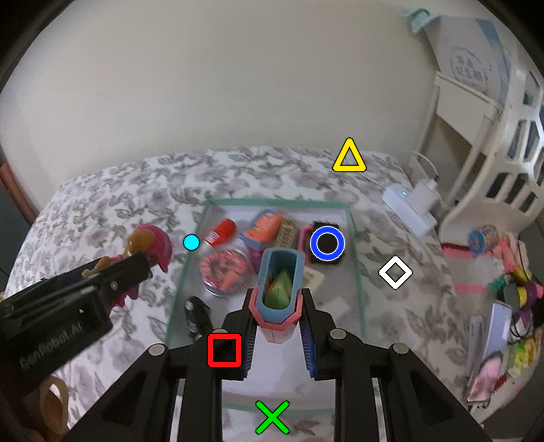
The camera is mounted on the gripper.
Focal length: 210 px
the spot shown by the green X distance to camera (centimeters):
17.3
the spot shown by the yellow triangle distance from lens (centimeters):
46.2
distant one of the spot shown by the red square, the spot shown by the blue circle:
spot shown by the blue circle
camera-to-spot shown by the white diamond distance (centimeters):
27.5
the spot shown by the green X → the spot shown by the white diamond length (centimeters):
25.8
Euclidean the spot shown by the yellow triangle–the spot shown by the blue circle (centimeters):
32.1
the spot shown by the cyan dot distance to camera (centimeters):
28.4
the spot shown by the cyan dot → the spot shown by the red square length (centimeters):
23.9
